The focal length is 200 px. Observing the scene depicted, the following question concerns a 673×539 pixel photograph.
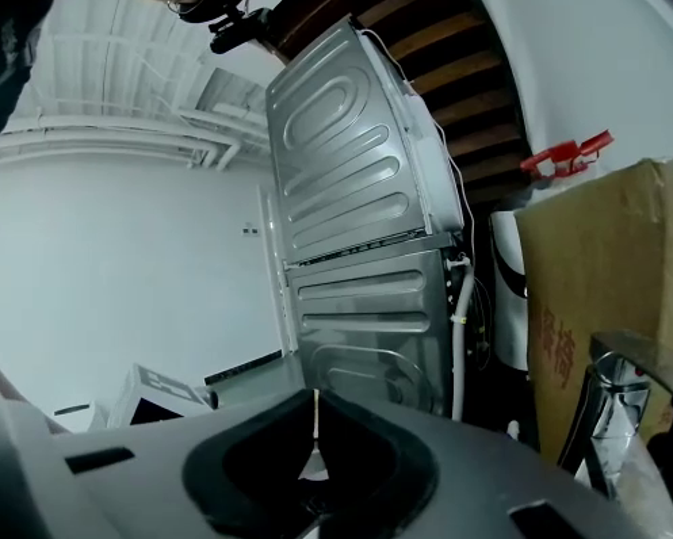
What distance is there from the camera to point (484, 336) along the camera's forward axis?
64.0cm

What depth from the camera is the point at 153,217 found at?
1428 mm

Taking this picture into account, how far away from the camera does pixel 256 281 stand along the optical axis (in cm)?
214.7

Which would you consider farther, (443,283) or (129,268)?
(129,268)

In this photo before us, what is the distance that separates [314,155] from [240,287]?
177.0cm

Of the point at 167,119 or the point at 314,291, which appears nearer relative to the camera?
the point at 314,291

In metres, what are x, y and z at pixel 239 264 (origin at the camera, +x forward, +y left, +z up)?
(2.022, 1.029, 0.062)

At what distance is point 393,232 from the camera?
46.9 centimetres

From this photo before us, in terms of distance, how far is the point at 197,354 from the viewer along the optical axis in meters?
1.522

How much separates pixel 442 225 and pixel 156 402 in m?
0.562

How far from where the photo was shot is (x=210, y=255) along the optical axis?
1.806 metres

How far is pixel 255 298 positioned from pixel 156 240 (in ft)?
3.758

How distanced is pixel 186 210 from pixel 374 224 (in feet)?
6.562

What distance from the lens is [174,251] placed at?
1540mm

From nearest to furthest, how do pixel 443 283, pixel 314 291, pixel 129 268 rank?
pixel 443 283 < pixel 314 291 < pixel 129 268

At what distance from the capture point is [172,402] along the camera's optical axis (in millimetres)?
93

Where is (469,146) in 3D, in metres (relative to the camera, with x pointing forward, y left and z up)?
(1.371, -1.052, 0.974)

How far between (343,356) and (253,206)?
2.213 m

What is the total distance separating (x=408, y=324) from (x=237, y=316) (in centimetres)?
190.2

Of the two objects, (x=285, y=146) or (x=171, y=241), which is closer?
(x=285, y=146)

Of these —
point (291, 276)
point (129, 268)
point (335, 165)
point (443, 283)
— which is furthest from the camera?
point (129, 268)

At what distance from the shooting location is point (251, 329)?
1995mm

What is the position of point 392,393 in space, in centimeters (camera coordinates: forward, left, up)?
(48.0, -15.3, -32.4)
